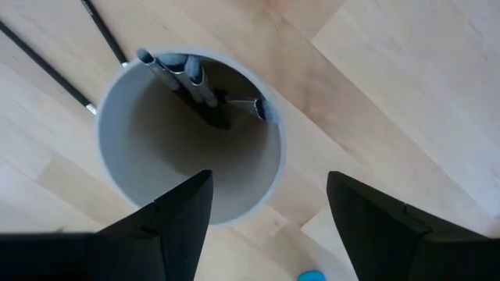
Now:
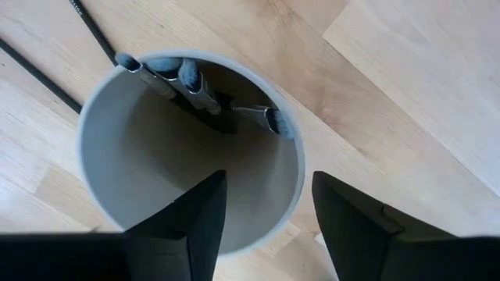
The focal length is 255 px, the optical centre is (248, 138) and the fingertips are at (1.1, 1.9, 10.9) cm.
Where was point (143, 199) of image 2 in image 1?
[148, 182]
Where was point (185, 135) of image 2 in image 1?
[184, 126]
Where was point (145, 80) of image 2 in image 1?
[156, 73]
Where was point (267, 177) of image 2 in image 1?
[256, 163]
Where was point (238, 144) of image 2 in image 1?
[232, 137]
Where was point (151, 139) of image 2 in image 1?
[154, 126]
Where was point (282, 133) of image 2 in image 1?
[267, 119]
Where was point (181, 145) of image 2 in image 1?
[180, 135]
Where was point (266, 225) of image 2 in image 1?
[245, 206]
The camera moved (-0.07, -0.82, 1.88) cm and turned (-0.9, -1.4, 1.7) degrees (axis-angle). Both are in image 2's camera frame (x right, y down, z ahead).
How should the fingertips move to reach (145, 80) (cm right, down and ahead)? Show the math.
Match in image 1: (156, 73)
Lens distortion: small
Without the rotation = (156, 73) rotated by (0.9, 1.4, -1.7) degrees = (161, 72)
Shift in x = 161 − 145 = 16 px
Pixels from centre = 161 − 248 = -87 px
Depth = (focal length × move right − pixels from centre × move ahead) ÷ shift = (255 × (-0.07) − (-87) × 1.88) ÷ 16 = (-17.85 − (-163.56)) ÷ 16 = 145.71 ÷ 16 = 9.1 cm
Right of the camera = (x − centre x) × depth ÷ focal length = (145 − 248) × 9.1 ÷ 255 = -3.7 cm
Down from the camera = (y − centre y) × depth ÷ focal length = (80 − 138) × 9.1 ÷ 255 = -2.1 cm
From the fingertips = (right, down, depth) − fingertips = (-3.7, -2.1, 9.1) − (1.1, 1.9, 10.9) = (-4.8, -4.0, -1.8) cm
Between the fingers? no
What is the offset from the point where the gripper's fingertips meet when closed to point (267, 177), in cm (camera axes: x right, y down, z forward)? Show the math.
Match in image 1: (256, 163)
Lens distortion: small
Without the rotation = (256, 163) rotated by (0.9, 1.4, -1.7) degrees = (263, 159)
Shift in y = 159 − 177 = -18 px
Pixels from centre = 159 − 138 = 21 px
Depth = (focal length × move down − pixels from centre × move ahead) ÷ shift = (255 × (-0.82) − 21 × 1.88) ÷ (-18) = (-209.1 − 39.48) ÷ (-18) = -248.58 ÷ (-18) = 13.8 cm
Right of the camera = (x − centre x) × depth ÷ focal length = (267 − 248) × 13.8 ÷ 255 = 1.0 cm
Down from the camera = (y − centre y) × depth ÷ focal length = (177 − 138) × 13.8 ÷ 255 = 2.1 cm
From the fingertips = (right, down, depth) − fingertips = (1.0, 2.1, 13.8) − (1.1, 1.9, 10.9) = (-0.1, 0.2, 2.9) cm
Between the fingers? no
